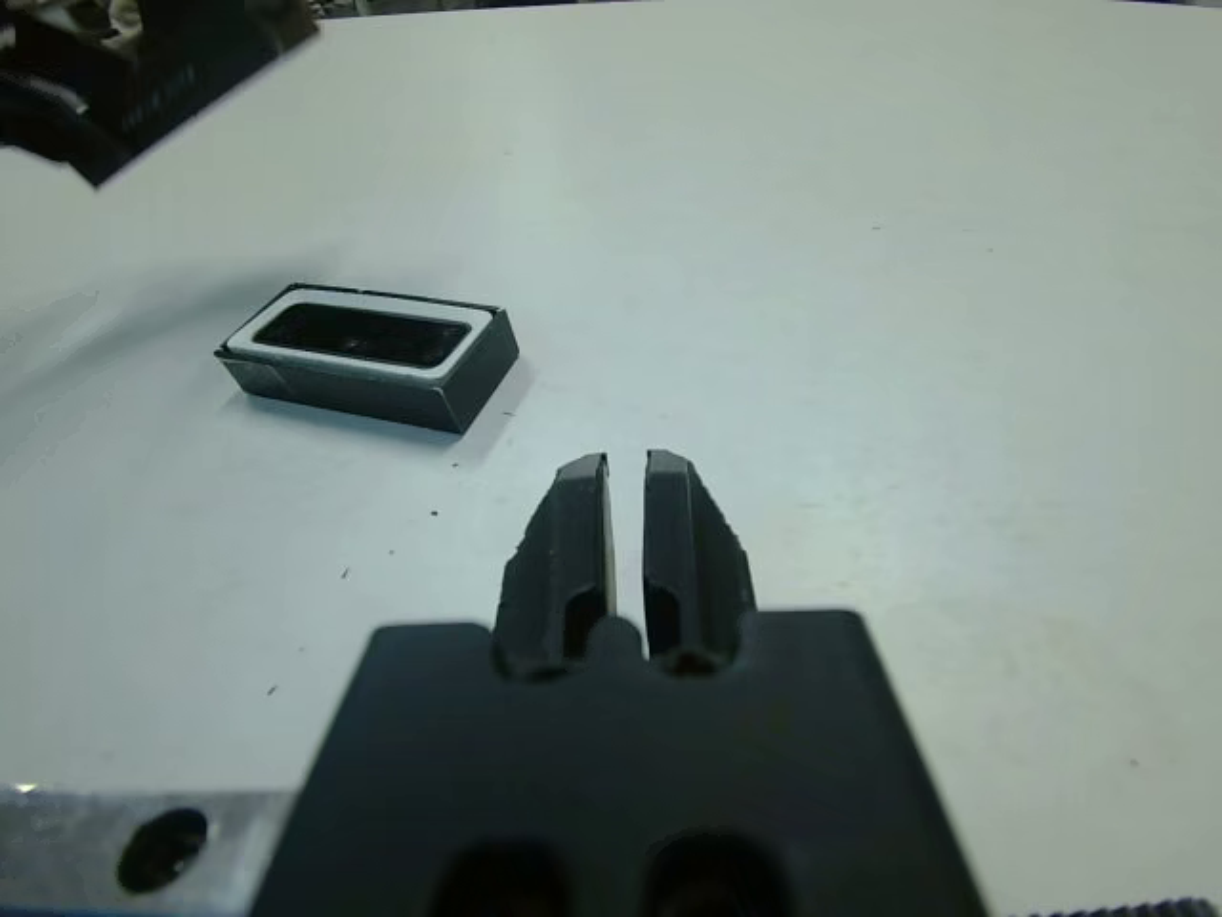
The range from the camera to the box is 8.1 inches.
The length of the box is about 4.3 inches.
